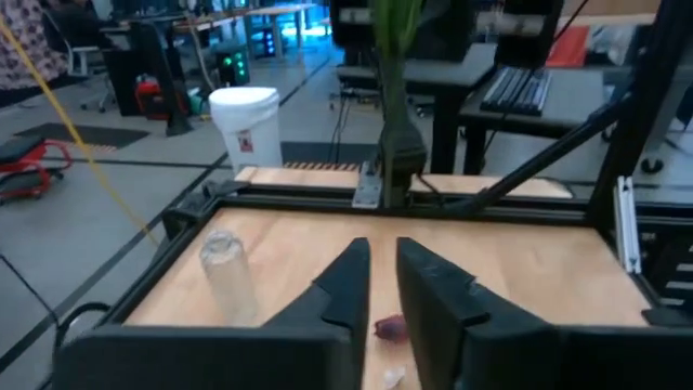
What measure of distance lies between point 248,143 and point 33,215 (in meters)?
1.517

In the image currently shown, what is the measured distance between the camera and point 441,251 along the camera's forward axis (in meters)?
0.591

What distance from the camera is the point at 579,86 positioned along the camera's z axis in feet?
3.806

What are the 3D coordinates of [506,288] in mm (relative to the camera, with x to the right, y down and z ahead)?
(232, 133, 516)

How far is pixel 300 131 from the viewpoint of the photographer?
3253 mm

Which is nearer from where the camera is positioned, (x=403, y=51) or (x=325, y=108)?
(x=403, y=51)

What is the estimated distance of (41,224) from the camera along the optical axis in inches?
88.00

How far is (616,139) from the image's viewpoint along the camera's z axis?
55.1 centimetres

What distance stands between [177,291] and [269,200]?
255 millimetres

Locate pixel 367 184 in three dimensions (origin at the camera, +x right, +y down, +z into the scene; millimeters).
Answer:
(39, -29, 748)

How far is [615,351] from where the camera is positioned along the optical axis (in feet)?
0.111

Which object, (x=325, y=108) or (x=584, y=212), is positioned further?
(x=325, y=108)

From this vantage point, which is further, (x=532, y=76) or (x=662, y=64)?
(x=532, y=76)

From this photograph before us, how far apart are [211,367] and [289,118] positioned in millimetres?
3650

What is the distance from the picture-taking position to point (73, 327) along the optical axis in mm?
1297

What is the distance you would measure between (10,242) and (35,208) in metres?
0.386

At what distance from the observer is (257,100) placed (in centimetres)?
234.2
